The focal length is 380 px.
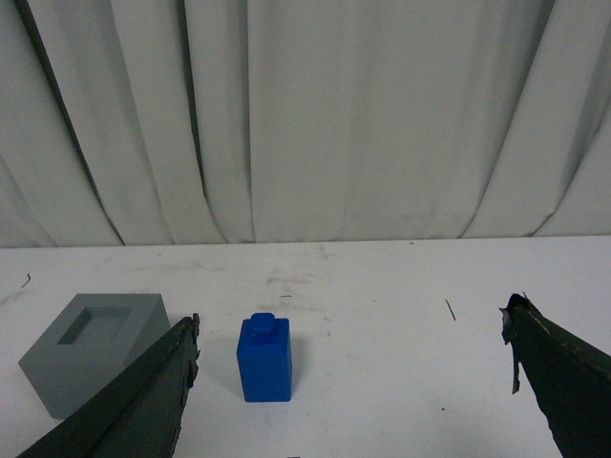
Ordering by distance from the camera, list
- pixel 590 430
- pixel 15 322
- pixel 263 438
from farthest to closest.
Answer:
pixel 15 322, pixel 263 438, pixel 590 430

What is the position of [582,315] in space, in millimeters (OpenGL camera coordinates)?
(345, -102, -469)

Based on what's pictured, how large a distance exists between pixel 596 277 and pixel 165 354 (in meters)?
0.64

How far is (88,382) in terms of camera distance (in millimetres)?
333

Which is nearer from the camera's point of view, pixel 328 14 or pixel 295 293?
pixel 328 14

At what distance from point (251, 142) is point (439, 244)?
34.0cm

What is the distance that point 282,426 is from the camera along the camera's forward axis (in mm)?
349

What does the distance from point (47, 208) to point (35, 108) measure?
160 millimetres

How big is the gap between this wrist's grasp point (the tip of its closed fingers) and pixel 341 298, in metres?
0.41

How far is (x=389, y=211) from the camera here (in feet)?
1.93

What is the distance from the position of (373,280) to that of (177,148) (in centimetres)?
32.3

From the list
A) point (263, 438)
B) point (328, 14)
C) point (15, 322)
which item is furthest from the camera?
point (15, 322)

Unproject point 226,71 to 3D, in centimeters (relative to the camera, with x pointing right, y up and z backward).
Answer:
(-9.5, 19.5, -45.4)

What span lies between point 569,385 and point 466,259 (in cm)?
53.7

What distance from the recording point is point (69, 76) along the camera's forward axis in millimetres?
445

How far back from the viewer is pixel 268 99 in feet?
1.56

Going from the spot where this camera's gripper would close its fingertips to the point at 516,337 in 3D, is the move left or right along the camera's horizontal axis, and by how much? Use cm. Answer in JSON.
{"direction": "right", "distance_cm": 4.6}

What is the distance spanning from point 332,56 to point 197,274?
34.9 centimetres

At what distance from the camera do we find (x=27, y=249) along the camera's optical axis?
2.069 feet

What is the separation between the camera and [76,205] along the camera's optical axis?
564 millimetres

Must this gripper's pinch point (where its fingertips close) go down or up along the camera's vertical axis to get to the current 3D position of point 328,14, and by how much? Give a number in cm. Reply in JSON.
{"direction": "up", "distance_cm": 26.9}

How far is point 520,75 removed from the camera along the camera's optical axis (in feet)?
1.52

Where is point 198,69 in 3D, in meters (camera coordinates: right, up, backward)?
(-0.128, 0.196, -0.449)

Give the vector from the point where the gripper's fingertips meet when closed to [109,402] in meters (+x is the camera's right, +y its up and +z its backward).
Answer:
(-0.044, -0.009, 0.031)

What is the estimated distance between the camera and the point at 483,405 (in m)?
0.36

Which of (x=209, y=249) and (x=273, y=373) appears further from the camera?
(x=209, y=249)

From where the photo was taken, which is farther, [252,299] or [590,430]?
[252,299]
